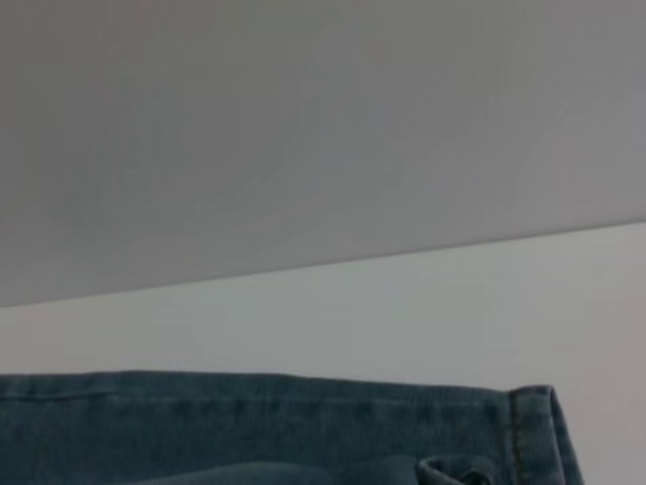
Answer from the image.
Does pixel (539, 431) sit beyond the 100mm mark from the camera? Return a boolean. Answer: true
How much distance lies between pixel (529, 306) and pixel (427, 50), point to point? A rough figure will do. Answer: 148mm
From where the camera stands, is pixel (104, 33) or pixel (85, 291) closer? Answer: pixel (104, 33)
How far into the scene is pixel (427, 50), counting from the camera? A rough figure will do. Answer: 321mm
